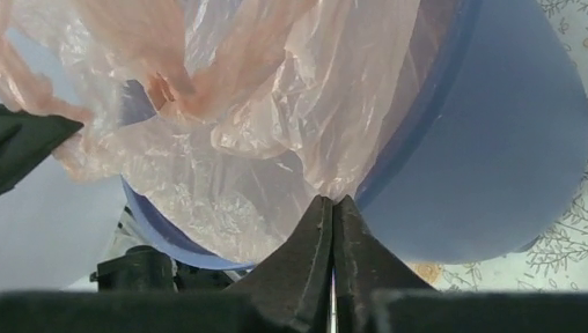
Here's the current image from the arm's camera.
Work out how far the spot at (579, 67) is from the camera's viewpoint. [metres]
Estimated at 0.388 metres.
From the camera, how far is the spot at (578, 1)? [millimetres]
About 400 millimetres from the camera.
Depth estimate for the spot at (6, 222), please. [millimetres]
758 millimetres from the camera.
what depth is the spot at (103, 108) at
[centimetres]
Close to 30.9 centimetres.
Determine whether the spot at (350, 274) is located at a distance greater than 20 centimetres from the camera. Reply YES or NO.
NO
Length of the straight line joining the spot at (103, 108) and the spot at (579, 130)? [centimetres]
About 30.9 centimetres.
